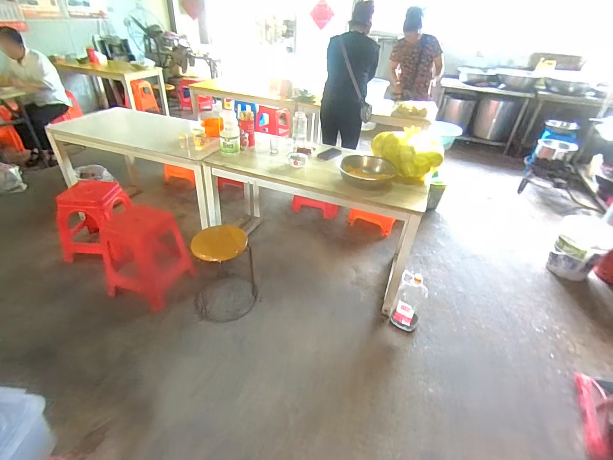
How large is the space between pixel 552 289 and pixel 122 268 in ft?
8.62

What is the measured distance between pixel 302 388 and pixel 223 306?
0.62 m

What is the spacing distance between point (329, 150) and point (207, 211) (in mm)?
794

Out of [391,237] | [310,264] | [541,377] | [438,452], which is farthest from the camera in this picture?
[391,237]

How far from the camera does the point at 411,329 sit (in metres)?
1.78

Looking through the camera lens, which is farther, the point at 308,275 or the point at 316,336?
the point at 308,275

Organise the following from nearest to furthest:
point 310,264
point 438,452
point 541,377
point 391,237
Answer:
1. point 438,452
2. point 541,377
3. point 310,264
4. point 391,237

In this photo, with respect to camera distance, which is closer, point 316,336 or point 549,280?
point 316,336

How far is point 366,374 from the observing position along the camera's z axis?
1573mm

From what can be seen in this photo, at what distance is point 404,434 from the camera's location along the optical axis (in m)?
1.35

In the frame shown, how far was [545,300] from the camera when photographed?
2.00 metres

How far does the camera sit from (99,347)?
5.028 ft

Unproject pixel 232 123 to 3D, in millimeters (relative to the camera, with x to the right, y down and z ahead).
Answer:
(-396, -570, 1737)

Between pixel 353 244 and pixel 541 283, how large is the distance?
4.139 feet

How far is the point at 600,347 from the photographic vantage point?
1762 millimetres

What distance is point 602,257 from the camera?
6.813 feet

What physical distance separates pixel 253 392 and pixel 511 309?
1580mm

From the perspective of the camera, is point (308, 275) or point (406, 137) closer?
point (406, 137)

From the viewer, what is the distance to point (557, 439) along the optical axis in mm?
1297

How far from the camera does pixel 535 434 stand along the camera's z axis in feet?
4.58

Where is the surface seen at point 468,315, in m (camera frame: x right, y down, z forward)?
(0.945, 0.498, 1.899)

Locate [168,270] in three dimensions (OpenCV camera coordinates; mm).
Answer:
(-778, 228, 1827)

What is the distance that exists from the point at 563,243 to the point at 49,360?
300.2cm
